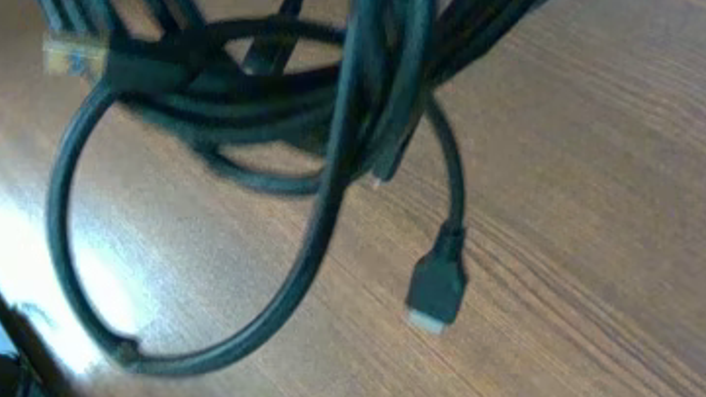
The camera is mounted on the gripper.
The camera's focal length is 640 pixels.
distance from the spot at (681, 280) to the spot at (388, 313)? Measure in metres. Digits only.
0.199
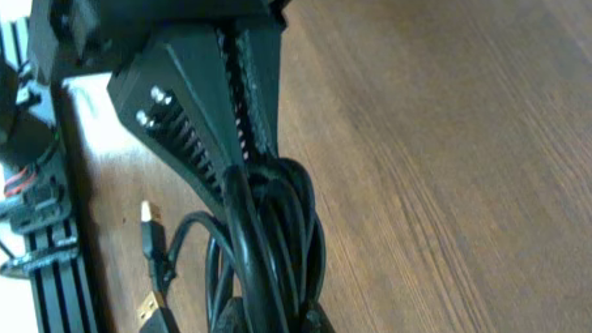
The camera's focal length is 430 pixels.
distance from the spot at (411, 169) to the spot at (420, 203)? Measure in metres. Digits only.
0.038
